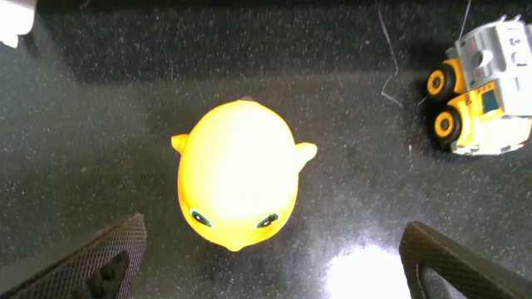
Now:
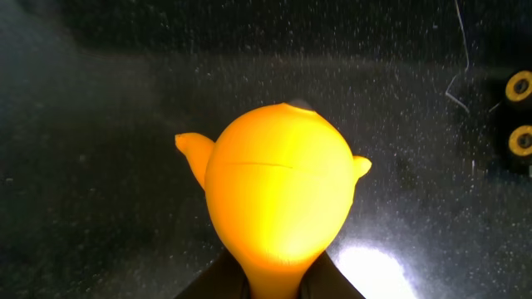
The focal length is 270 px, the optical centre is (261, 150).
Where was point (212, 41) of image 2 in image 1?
[188, 67]
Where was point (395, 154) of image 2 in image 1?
[345, 146]
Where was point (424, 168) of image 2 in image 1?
[370, 154]
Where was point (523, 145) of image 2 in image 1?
[443, 128]
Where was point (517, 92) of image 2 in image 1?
[434, 87]
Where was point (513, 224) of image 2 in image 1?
[448, 194]
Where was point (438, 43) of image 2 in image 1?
[371, 55]
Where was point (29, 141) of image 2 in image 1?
[39, 159]
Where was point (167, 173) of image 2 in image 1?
[156, 176]
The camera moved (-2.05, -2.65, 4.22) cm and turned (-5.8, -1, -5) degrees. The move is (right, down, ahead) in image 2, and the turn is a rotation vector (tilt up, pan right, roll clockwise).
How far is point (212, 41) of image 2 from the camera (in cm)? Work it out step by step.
Match in image 1: (188, 67)
Lens distortion: small
Without the rotation = (188, 67) rotated by (5.8, 1, 5) degrees = (199, 30)
Parallax in x = 199 - 212 = -13 px
Pixels from centre = 199 - 261 = -62 px
Depth = (focal length × move right - pixels from centre × move ahead) / parallax = (270 × (-2.05) - (-62) × 4.22) / (-13) = (-553.5 - (-261.64)) / (-13) = -291.86 / (-13) = 22.5 cm
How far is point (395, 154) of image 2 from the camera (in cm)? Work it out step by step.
Match in image 1: (345, 146)
Lens distortion: small
Without the rotation = (345, 146) rotated by (5.8, 1, 5) degrees = (352, 126)
Parallax in x = 352 - 395 = -43 px
Pixels from centre = 352 - 261 = 91 px
Depth = (focal length × move right - pixels from centre × move ahead) / parallax = (270 × (-2.05) - 91 × 4.22) / (-43) = (-553.5 - 384.02) / (-43) = -937.52 / (-43) = 21.8 cm
